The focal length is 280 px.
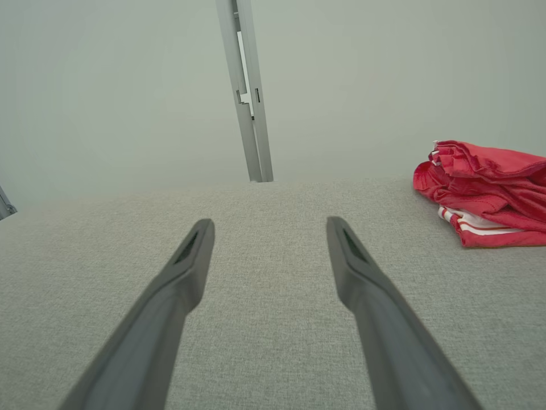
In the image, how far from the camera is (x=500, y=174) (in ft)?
0.932

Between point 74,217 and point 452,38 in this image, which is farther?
point 452,38

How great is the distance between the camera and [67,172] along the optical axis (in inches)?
37.54

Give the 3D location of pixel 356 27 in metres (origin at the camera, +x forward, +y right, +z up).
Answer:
(0.640, 0.191, 0.406)

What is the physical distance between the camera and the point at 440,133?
72.7 cm

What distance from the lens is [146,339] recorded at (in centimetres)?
6.1

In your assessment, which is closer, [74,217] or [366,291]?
[366,291]

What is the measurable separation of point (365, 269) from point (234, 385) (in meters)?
0.173

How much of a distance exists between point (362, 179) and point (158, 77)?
63.1 cm

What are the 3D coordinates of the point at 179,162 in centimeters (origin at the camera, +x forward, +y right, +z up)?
(87.7, -29.5, 13.4)

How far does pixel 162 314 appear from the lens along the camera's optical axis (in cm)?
6.8

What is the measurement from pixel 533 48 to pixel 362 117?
391 millimetres

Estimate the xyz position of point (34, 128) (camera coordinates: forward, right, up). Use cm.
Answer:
(88.5, -80.1, 25.8)

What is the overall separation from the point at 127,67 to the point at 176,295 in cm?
88.1

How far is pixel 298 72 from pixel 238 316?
0.631m

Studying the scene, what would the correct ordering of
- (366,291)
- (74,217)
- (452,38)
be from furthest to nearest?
(452,38) > (74,217) > (366,291)

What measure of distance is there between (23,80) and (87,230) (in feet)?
2.487

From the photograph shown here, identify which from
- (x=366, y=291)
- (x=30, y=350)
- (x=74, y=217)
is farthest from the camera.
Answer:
(x=74, y=217)

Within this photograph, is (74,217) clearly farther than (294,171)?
No

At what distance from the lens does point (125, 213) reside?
0.464 m

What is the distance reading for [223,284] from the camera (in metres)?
0.283

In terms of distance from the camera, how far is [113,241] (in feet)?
1.255

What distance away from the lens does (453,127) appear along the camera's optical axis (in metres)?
0.718
